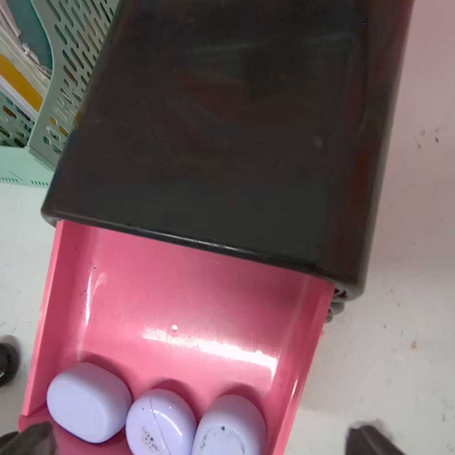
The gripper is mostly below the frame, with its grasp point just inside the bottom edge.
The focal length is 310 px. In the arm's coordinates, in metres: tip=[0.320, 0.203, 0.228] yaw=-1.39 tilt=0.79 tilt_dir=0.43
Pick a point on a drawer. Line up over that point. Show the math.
Drawer: at (177, 303)
Where the gripper would land: (247, 408)
Gap right in the picture ≈ -0.049 m
Gap up in the picture ≈ 0.062 m
Picture right, in the arm's axes = (cos(yaw), sin(yaw)) = (cos(-1.39), sin(-1.39)) = (0.180, -0.984)
Picture up, in the arm's axes = (-sin(yaw), cos(yaw)) = (0.984, 0.180)
Move = gap right · picture right + gap up · picture up = -0.049 · (0.180, -0.984) + 0.062 · (0.984, 0.180) = (0.052, 0.059) m
Target = tip + move = (0.320, 0.203) + (0.052, 0.059) = (0.372, 0.262) m
Length of the move = √(0.052² + 0.059²) = 0.079 m
Lined up before the move (within 0.02 m)? 0.079 ≥ 0.02, so no
